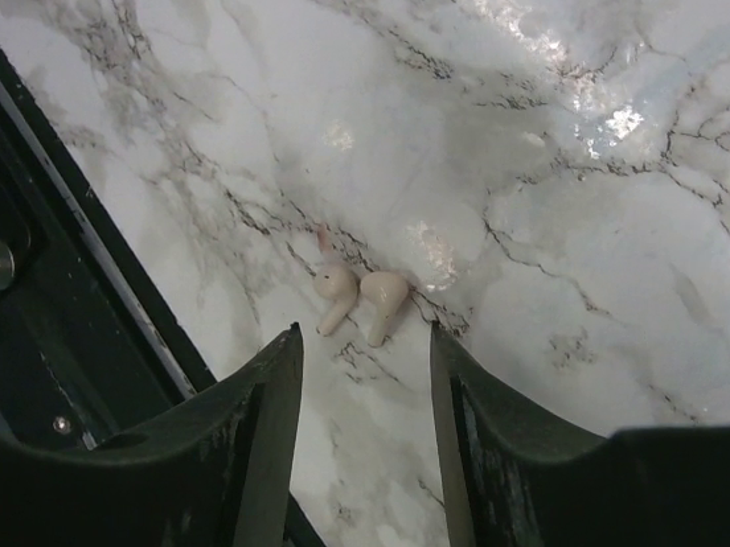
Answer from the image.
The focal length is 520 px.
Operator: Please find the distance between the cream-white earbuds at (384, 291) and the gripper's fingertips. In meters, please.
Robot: Right now, the cream-white earbuds at (384, 291) is 0.05 meters from the gripper tips.
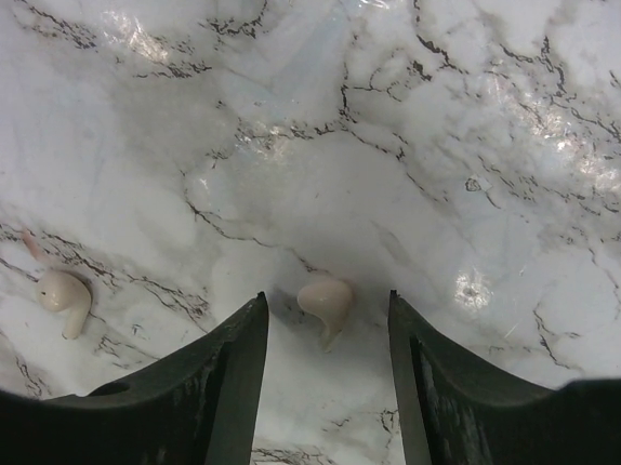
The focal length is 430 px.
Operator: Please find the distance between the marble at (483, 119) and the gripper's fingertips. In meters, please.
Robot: Right now, the marble at (483, 119) is 0.08 meters from the gripper tips.
